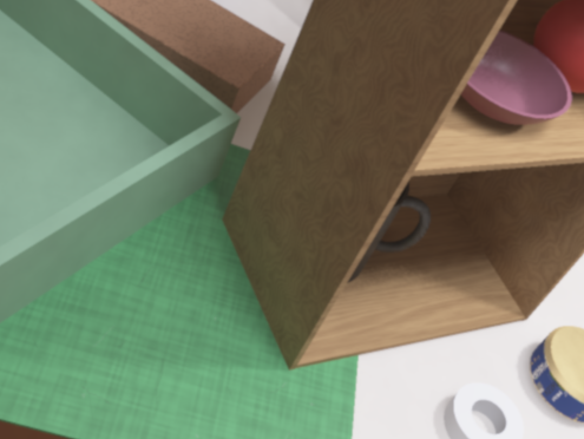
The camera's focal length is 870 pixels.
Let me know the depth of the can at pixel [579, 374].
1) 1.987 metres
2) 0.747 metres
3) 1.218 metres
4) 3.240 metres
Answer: 2
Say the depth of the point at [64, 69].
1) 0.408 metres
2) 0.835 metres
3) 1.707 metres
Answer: 2
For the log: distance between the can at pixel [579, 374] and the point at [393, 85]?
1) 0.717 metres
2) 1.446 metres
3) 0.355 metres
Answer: 3
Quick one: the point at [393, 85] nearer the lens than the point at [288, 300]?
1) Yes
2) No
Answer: 1
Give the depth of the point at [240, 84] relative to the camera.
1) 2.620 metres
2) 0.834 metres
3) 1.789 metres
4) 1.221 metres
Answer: 2
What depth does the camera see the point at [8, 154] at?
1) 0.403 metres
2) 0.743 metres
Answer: 2
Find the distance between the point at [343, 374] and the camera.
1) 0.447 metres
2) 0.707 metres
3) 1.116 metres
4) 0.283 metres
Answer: 2
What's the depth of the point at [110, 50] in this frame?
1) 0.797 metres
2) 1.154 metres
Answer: 1
